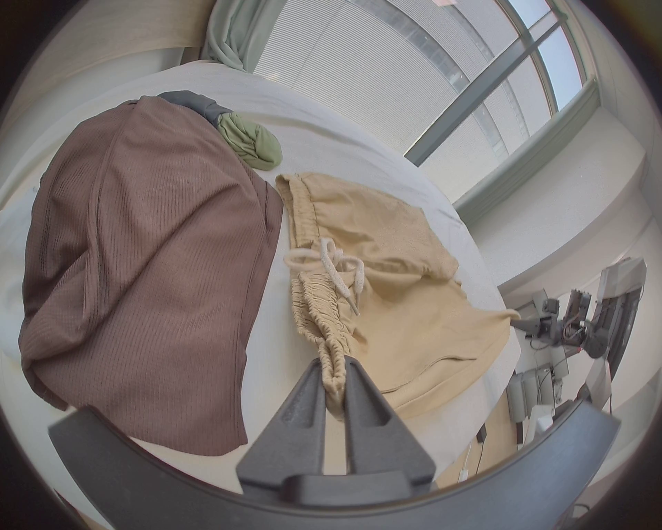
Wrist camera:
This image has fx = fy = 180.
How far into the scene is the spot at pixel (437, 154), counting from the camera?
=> around 46.2 inches
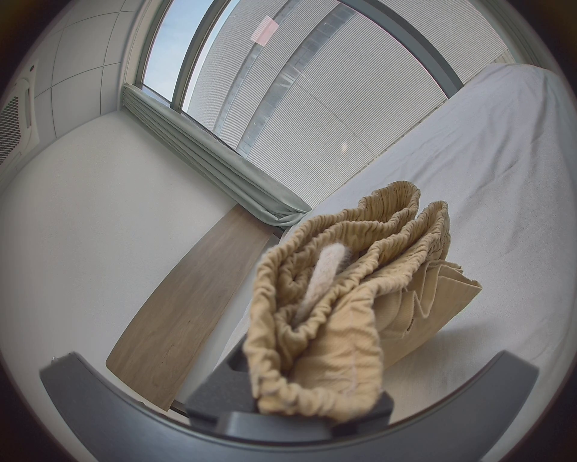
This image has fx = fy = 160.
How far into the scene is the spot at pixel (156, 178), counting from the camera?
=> around 39.4 inches
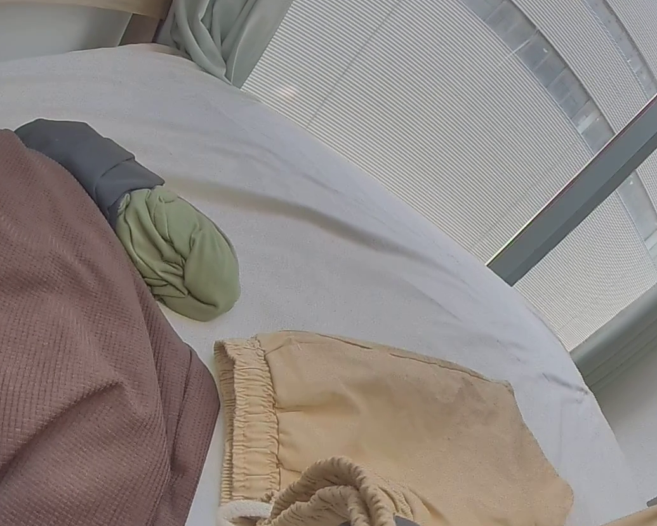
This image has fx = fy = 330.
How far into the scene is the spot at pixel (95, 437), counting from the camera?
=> around 5.0 inches
